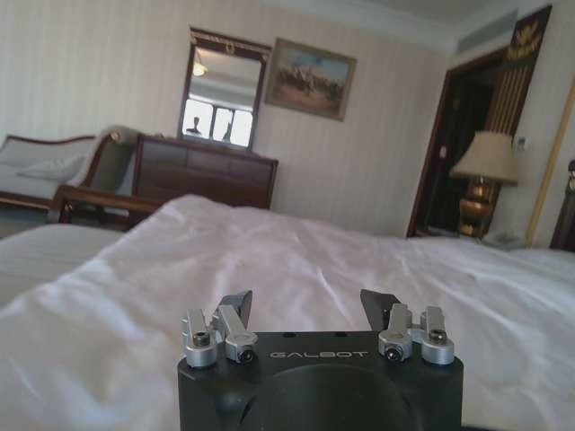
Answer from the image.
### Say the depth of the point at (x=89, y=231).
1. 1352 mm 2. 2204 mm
1.

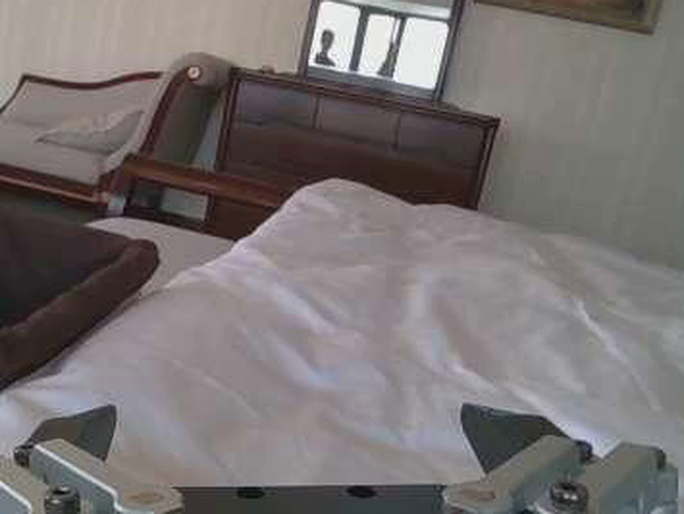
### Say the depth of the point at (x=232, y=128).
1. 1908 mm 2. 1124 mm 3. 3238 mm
3.

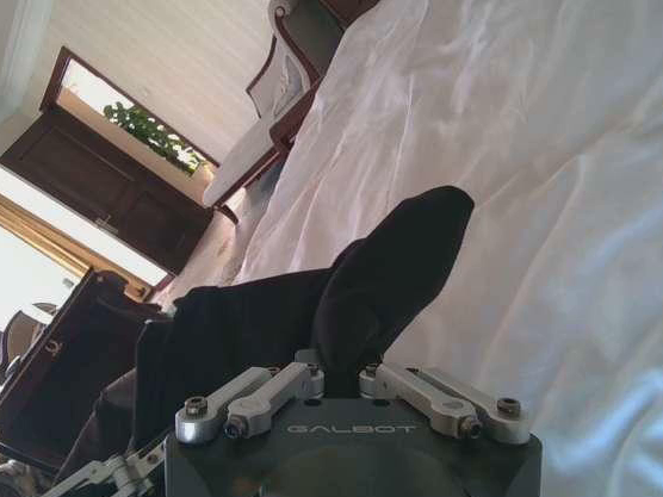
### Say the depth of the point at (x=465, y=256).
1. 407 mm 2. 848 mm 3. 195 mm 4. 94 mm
1.

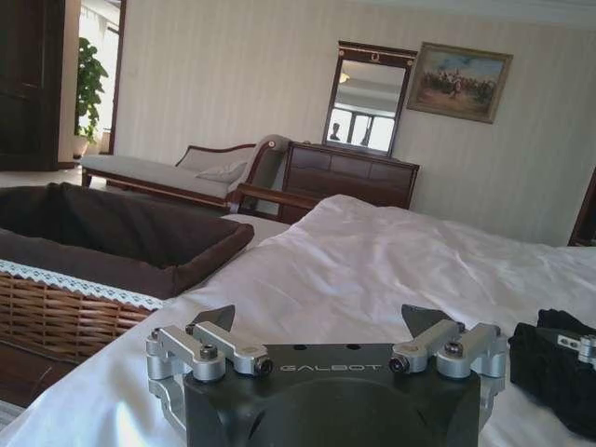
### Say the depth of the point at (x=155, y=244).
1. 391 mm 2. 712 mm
2.

